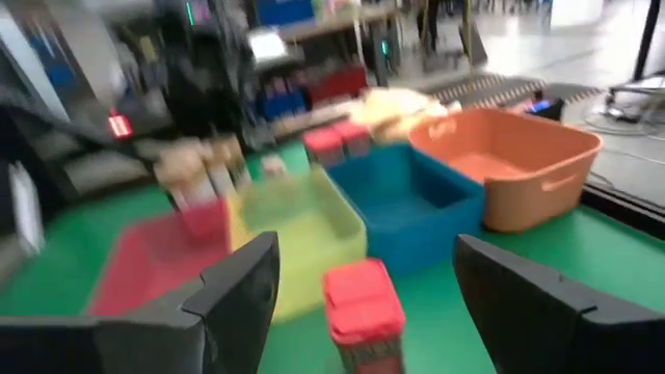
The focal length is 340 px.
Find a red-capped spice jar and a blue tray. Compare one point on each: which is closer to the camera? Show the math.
Red-capped spice jar: at (364, 306), depth ≈ 22.1 cm
Blue tray: at (417, 202), depth ≈ 45.5 cm
Depths: 22.1 < 45.5
Closer: red-capped spice jar
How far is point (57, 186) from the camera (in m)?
0.645
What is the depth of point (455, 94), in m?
3.484
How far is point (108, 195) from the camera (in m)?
0.677
